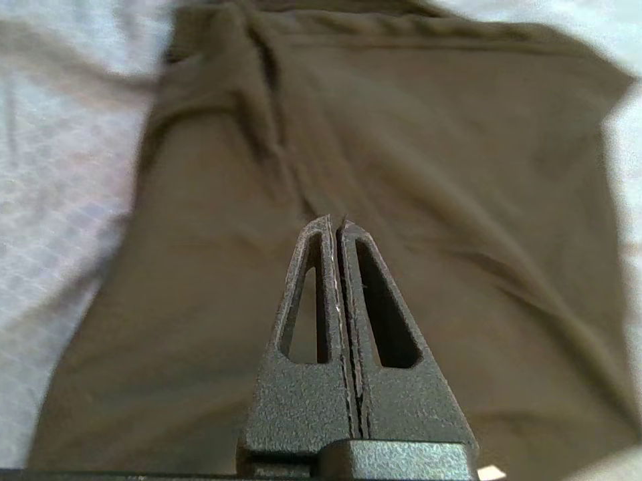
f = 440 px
How much further away from here is point (489, 409) than point (46, 37)?
8.5 centimetres

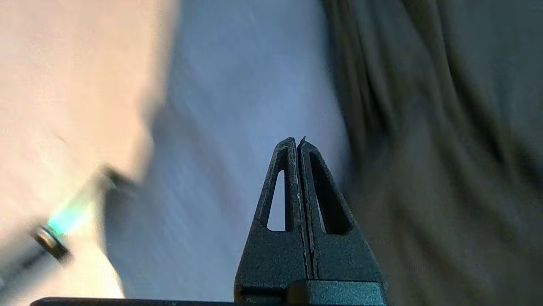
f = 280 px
How much further away from here is point (515, 182) than point (259, 108)?
4.3 centimetres

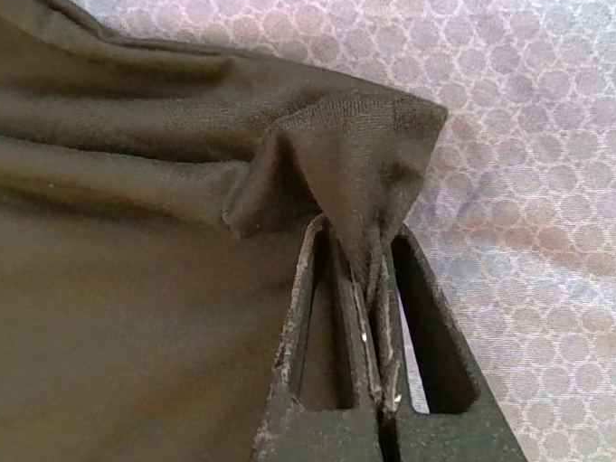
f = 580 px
How much further away from here is point (510, 257) than point (419, 136)?
2.4 centimetres

